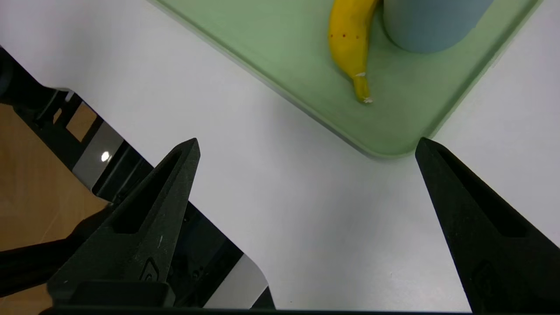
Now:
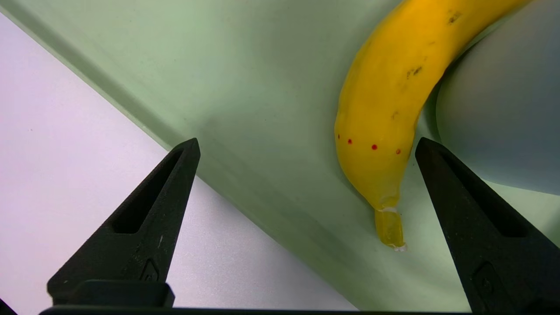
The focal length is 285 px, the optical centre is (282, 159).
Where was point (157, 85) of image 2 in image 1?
[232, 32]
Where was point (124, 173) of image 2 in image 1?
[215, 83]
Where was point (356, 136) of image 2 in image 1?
[334, 31]
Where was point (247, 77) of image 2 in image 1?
[281, 21]
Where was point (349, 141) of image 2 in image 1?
[331, 35]
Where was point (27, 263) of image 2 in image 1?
[162, 139]
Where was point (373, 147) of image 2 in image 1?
[343, 35]
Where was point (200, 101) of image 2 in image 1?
[255, 37]
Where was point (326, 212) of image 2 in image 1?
[327, 89]
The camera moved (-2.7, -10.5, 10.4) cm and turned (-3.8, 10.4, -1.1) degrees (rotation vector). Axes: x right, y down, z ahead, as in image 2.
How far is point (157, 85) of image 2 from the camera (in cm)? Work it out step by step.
Same point in image 1: (232, 32)
Lens distortion: small
Corrected for the turn = (232, 32) rotated by (3.8, -10.4, 1.1) degrees = (176, 0)
Shift in y = 0 - 85 = -85 px
Pixels from centre = 0 - 159 = -159 px
Depth = (focal length * move down - pixels from centre * move ahead) / shift = (285 * (-10.5) - (-159) * 10.4) / (-85) = (-2992.5 - (-1653.6)) / (-85) = -1338.9 / (-85) = 15.8 cm
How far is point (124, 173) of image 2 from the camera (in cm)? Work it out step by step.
Same point in image 1: (215, 83)
Lens distortion: small
Corrected for the turn = (215, 83) rotated by (3.8, -10.4, 1.1) degrees = (157, 55)
Shift in y = 55 - 173 = -118 px
Pixels from centre = 55 - 159 = -104 px
Depth = (focal length * move down - pixels from centre * move ahead) / shift = (285 * (-10.5) - (-104) * 10.4) / (-118) = (-2992.5 - (-1081.6)) / (-118) = -1910.9 / (-118) = 16.2 cm
